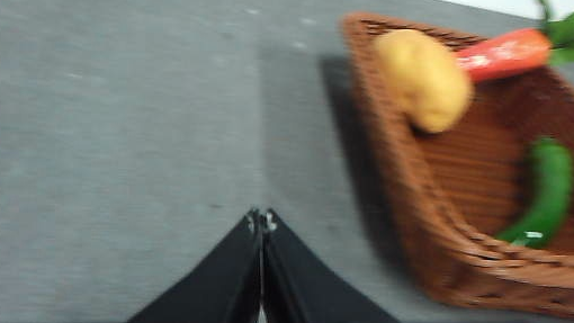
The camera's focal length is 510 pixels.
If you covered the left half of this photo with your hand, would most of the brown wicker basket at <421, 224> still be visible?

yes

A gripper heading camera-right to come level with the dark-green pepper at <543, 194> halts here. Which error is this, overshot or stopped short?

stopped short

